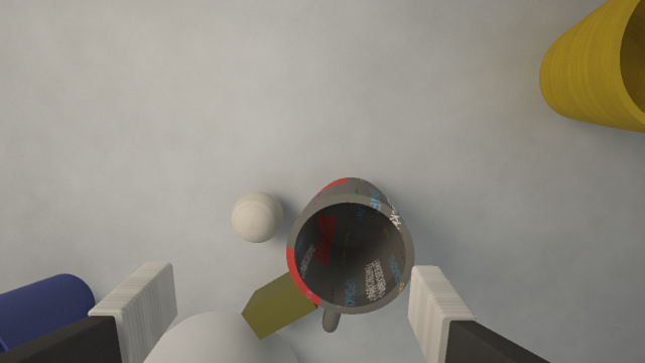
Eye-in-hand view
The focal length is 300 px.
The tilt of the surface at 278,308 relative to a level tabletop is 0°.
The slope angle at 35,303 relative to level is 82°.
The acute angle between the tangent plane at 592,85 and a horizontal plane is 84°.
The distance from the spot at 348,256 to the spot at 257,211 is 3 in.
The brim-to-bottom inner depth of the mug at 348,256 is 3 in.
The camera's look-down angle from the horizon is 78°.
